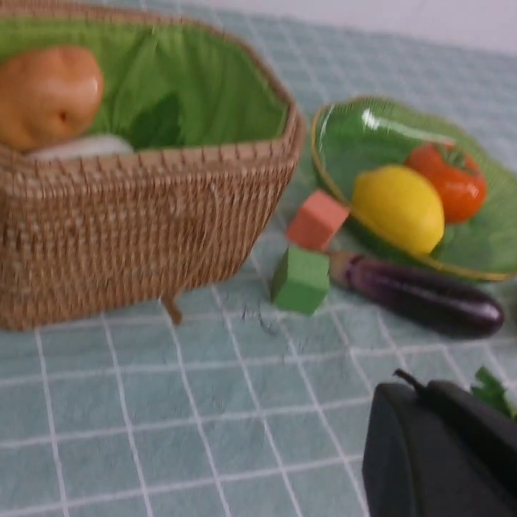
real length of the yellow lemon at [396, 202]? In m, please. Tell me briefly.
From one end to the other, the yellow lemon at [396, 202] is roughly 0.089m.
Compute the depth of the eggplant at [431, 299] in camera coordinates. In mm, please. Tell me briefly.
The range from the camera to the eggplant at [431, 299] is 523mm.
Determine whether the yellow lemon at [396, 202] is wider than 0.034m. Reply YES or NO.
YES.
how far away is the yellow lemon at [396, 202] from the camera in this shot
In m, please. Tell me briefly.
The distance between the lens and the yellow lemon at [396, 202] is 0.558m.
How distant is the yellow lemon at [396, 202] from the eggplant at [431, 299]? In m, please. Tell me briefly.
Between the eggplant at [431, 299] and the yellow lemon at [396, 202], the distance is 0.090m.
